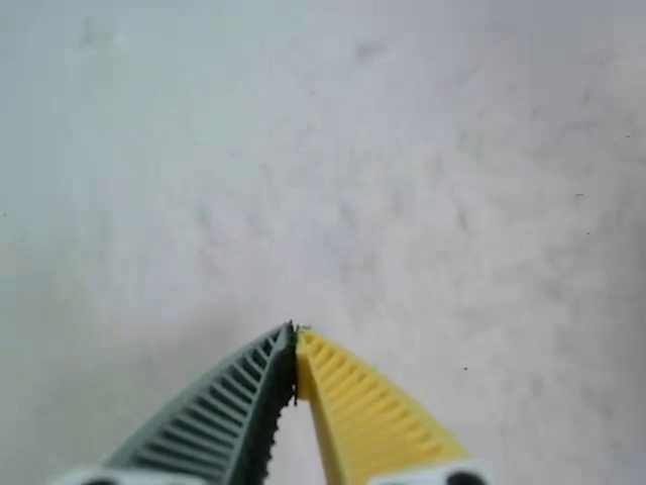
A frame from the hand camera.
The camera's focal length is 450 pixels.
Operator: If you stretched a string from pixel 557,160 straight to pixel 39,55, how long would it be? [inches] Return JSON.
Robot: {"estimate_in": 9.8}
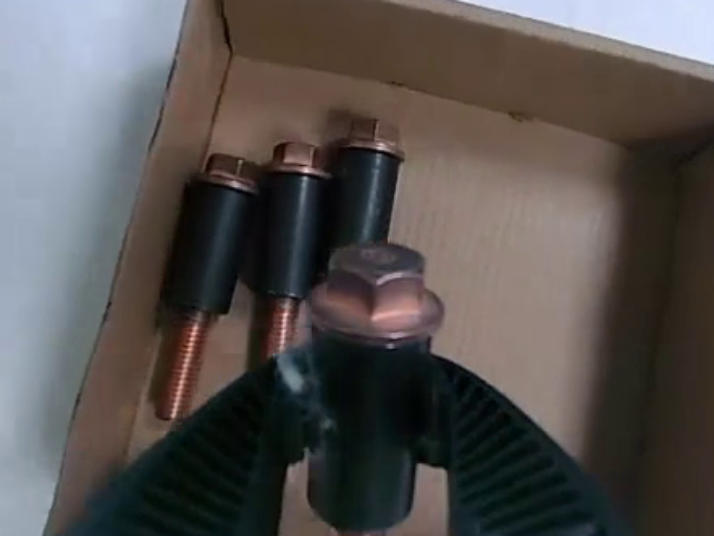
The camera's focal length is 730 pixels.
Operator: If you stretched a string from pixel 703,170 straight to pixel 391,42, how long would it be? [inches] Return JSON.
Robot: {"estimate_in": 3.8}
